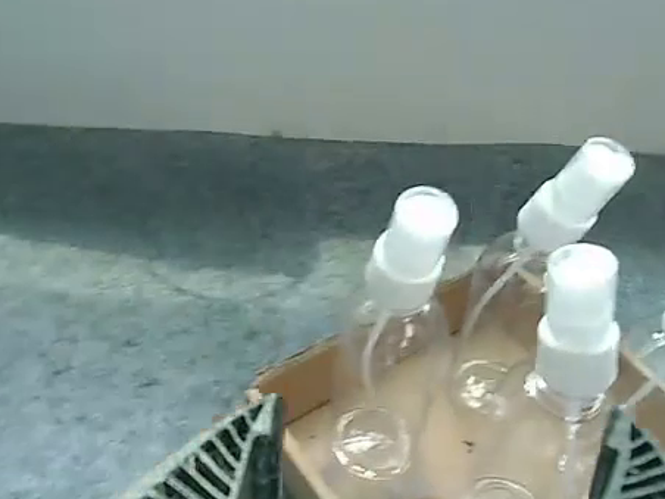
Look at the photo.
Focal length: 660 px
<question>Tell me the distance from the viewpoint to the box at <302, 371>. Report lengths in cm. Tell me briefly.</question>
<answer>The depth of the box at <302, 371> is 28.4 cm.</answer>
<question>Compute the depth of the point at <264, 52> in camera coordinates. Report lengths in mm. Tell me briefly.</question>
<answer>The point at <264, 52> is at a depth of 427 mm.</answer>
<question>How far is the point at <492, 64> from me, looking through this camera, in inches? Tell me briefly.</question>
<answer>In this image, the depth of the point at <492, 64> is roughly 16.9 in.</answer>
